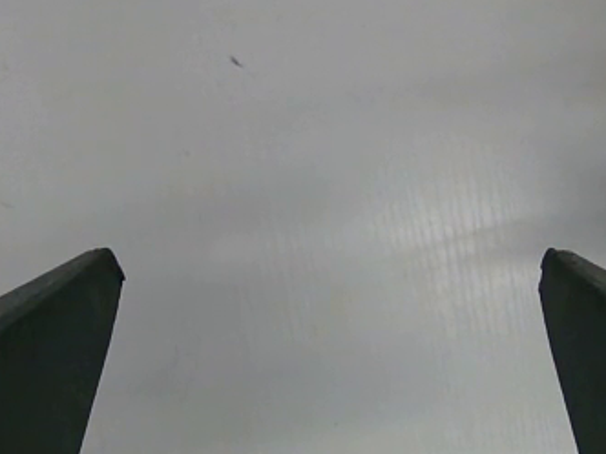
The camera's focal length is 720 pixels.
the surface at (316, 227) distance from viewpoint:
34 cm
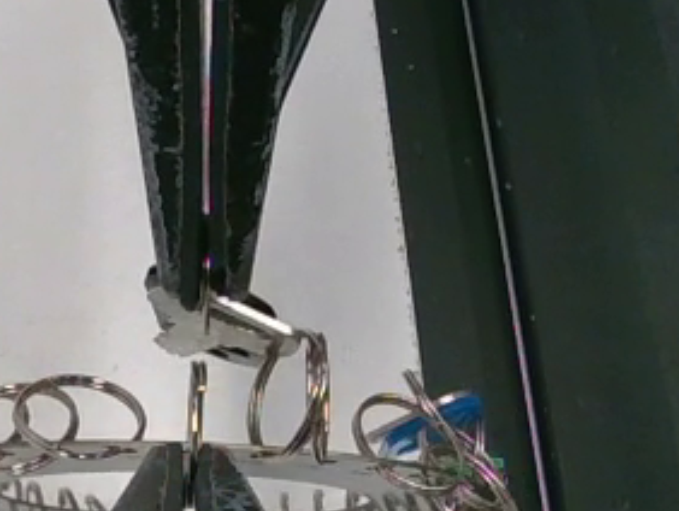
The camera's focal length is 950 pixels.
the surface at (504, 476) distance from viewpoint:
30 cm
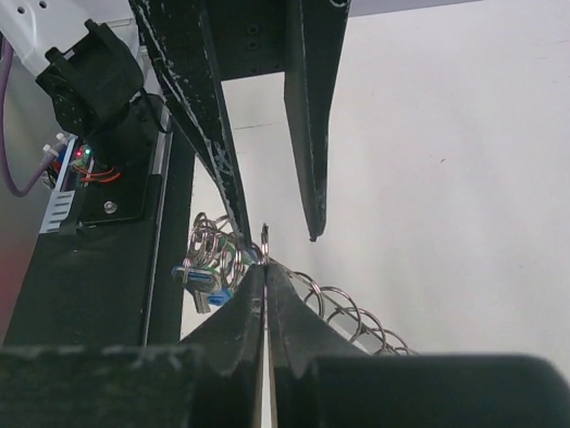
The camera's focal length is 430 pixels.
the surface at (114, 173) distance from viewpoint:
47 cm
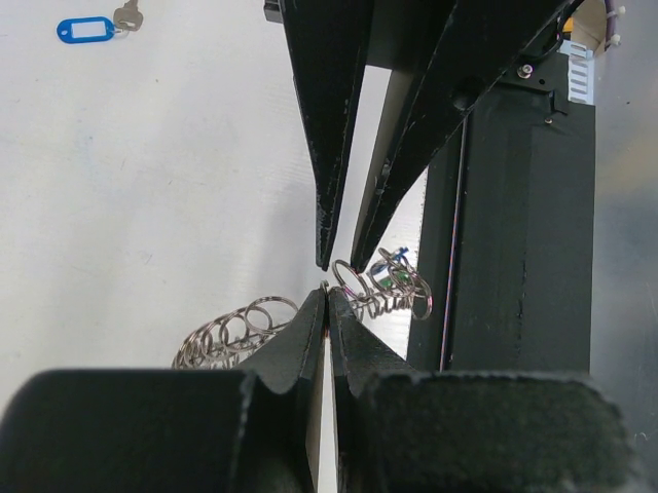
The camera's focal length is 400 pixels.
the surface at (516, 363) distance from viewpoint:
35 cm
